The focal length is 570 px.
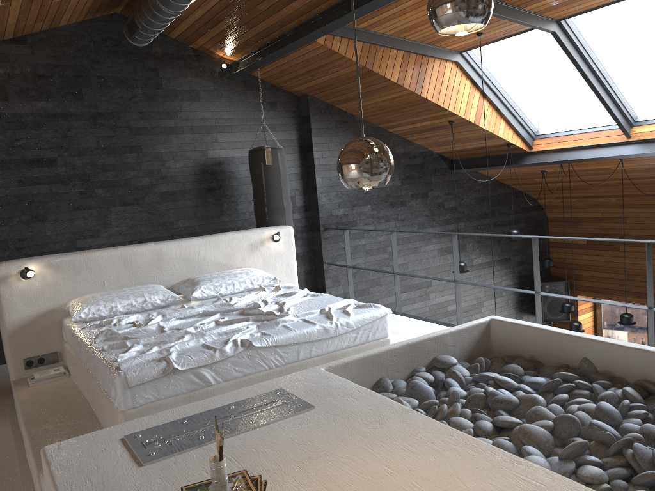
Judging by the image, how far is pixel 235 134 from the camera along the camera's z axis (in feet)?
22.6

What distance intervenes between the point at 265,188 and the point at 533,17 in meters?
3.18

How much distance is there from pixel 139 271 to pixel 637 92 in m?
5.34

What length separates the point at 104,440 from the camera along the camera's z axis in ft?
7.32

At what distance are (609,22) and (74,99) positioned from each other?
211 inches

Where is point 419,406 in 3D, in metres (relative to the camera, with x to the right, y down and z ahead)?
(0.47, 0.83, 2.88)

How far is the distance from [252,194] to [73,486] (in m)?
5.36

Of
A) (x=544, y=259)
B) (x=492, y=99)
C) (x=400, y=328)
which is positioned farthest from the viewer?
(x=544, y=259)

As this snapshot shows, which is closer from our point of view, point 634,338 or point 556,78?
point 556,78

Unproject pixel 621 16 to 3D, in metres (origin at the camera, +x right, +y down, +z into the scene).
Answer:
(2.74, -2.12, 5.28)

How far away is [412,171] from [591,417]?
601cm

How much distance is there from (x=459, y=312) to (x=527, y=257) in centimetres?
458

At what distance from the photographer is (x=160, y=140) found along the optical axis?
20.9 feet

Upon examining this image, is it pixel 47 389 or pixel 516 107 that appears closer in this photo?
pixel 47 389

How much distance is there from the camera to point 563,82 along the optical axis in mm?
6387

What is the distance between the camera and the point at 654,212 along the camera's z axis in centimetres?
829

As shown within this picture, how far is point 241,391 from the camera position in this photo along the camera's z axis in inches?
104

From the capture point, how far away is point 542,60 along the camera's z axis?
6.26m

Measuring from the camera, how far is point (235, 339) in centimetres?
328

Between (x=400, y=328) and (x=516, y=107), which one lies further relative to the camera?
(x=516, y=107)

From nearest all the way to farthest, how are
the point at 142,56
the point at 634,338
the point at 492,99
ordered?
the point at 142,56, the point at 492,99, the point at 634,338

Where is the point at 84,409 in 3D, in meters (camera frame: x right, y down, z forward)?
(-1.56, 1.06, 3.63)

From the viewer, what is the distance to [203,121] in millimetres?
6653
